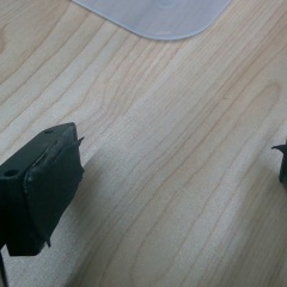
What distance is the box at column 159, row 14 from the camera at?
5.4 in
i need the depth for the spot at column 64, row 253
3.6 in
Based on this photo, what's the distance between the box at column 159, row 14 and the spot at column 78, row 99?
2.6 in
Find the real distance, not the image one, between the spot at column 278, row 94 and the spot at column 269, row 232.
2.4 in
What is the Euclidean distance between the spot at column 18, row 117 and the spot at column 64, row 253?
2.4 in
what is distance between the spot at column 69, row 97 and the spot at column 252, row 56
3.5 in
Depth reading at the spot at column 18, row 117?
4.6 in
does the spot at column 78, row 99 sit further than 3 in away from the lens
Yes
